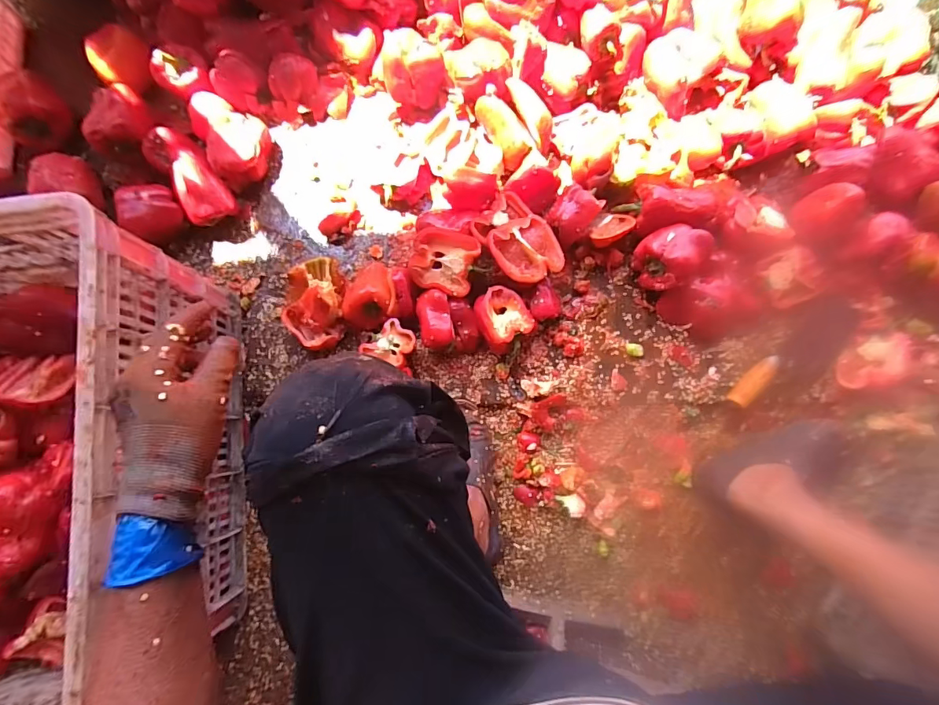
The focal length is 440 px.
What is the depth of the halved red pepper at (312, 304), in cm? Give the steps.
Endpoints: (314, 258), (314, 351)
Real size ~ 14.0 cm
Size in the image = 351 - 258 = 93 px
Depth = focal length * real size / size in the image = 440 * 14.0 / 93 = 66.2 cm
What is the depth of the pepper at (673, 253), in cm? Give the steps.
Endpoints: (632, 255), (713, 254)
Real size ~ 12.0 cm
Size in the image = sqrt((713 - 632)**2 + (255 - 254)**2) = 81 px
Depth = focal length * real size / size in the image = 440 * 12.0 / 81 = 65.2 cm
